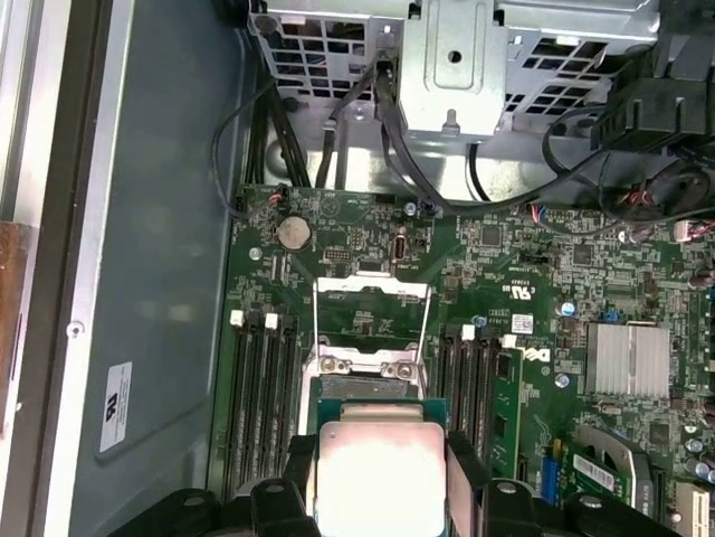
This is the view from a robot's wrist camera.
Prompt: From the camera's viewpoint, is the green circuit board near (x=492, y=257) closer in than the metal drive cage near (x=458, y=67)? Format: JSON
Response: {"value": false}

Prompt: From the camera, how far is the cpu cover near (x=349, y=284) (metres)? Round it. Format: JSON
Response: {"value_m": 0.23}

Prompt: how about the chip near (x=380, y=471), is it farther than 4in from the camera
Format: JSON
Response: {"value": true}

